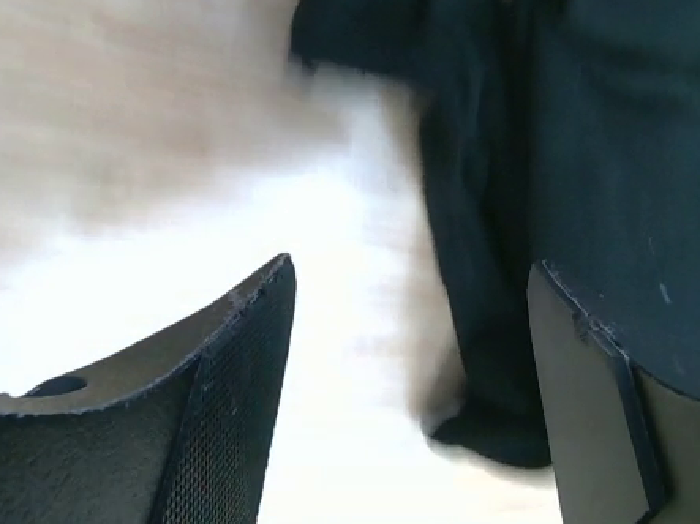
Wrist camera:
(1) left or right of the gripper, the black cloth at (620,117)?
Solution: right
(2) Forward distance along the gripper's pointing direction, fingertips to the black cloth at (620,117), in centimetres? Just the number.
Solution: 8.6
